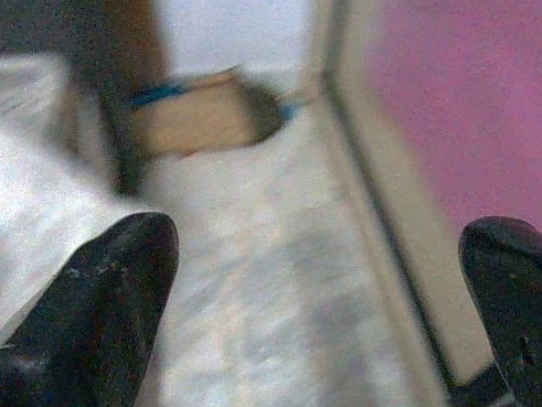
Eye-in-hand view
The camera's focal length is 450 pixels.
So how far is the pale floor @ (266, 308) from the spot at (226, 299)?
Close to 0.075 m.
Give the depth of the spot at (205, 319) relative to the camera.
That's 0.802 m.
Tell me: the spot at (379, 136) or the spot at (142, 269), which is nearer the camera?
The spot at (142, 269).
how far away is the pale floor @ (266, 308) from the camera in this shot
Around 0.823 m.
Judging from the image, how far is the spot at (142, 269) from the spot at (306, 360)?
Roughly 0.744 m.
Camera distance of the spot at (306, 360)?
Looks like 0.773 m.
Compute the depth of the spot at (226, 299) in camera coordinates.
The spot at (226, 299) sits about 0.827 m away.
